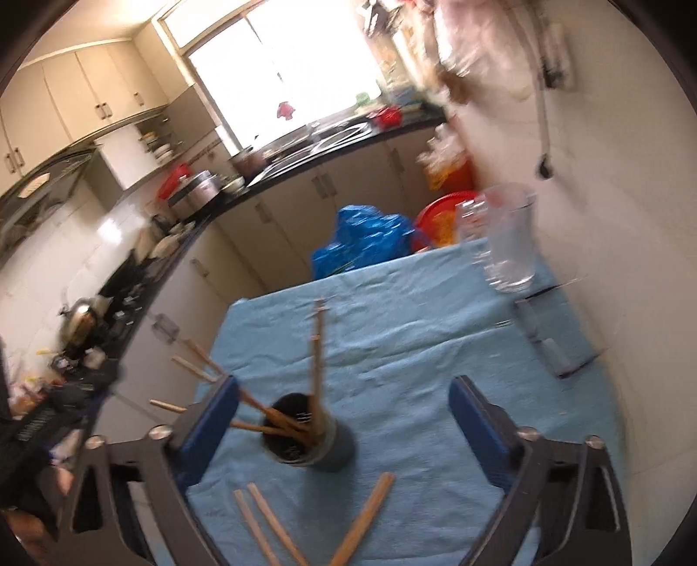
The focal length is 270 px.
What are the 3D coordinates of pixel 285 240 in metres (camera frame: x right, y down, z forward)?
(-0.351, -0.366, 1.558)

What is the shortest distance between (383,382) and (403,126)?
3.871 feet

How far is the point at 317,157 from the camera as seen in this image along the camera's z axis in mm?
1187

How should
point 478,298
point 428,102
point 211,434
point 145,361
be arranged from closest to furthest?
point 211,434, point 478,298, point 145,361, point 428,102

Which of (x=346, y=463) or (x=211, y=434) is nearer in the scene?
(x=211, y=434)

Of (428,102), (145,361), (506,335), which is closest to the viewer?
(506,335)

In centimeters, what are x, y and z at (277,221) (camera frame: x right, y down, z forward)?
(-38.1, -45.6, 146.6)

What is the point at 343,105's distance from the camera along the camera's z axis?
144.4 centimetres

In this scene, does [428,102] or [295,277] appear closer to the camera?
[428,102]

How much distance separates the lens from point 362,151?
3.784 feet

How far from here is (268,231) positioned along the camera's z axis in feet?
4.99

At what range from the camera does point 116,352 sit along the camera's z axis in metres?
0.76

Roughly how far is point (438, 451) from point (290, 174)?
4.437 ft

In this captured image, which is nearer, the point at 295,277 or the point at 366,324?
the point at 366,324

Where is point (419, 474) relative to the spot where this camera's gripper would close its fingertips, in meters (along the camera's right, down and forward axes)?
(0.086, 0.164, 0.124)

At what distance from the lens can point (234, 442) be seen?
0.37m

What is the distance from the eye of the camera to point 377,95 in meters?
1.33

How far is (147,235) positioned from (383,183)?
1.57 m

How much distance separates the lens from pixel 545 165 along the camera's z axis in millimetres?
376

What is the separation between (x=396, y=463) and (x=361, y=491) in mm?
54

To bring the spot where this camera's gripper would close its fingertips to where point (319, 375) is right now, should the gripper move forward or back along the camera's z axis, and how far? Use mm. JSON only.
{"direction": "forward", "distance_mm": 92}

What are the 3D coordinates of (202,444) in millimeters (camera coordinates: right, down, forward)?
(-49, 50, 74)

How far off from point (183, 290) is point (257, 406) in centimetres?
116.0

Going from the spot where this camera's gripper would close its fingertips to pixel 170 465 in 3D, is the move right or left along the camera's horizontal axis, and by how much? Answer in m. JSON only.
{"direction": "left", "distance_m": 0.052}

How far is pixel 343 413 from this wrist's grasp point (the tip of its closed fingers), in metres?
0.25

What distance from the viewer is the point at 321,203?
137.4 centimetres

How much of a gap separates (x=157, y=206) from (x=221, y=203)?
0.67 metres
